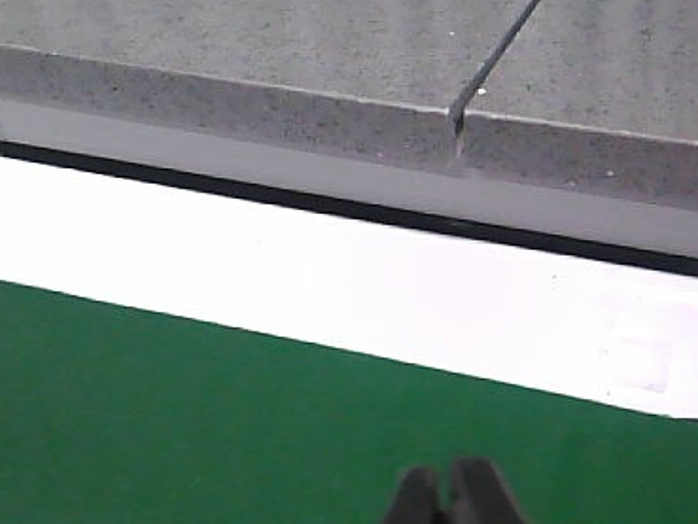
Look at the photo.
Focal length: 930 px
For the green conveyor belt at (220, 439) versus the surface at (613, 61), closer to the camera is the green conveyor belt at (220, 439).
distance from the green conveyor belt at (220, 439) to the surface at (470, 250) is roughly 10 inches
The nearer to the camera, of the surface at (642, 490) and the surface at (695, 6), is the surface at (642, 490).
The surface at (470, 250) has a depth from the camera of 24 inches.
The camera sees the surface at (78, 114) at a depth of 27 inches.
